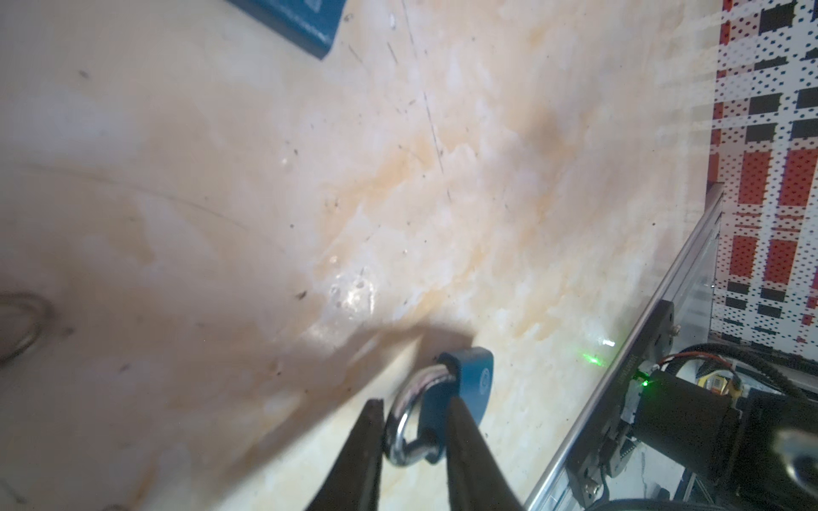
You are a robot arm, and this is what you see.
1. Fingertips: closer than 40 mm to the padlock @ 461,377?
Yep.
